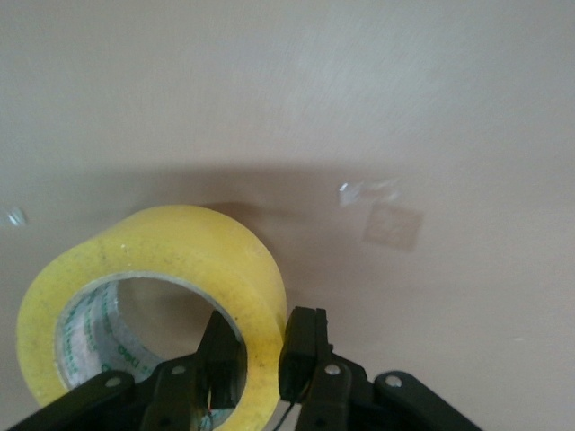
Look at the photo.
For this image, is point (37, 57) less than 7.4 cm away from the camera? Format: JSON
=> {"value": false}
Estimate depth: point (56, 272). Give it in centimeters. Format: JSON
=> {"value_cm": 12.1}
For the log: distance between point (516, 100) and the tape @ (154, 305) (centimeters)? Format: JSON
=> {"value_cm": 22.8}
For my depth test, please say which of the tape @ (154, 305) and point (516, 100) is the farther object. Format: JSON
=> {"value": "tape @ (154, 305)"}
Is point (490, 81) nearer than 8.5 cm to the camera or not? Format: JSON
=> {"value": false}
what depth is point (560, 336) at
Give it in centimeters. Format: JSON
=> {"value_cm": 20.6}
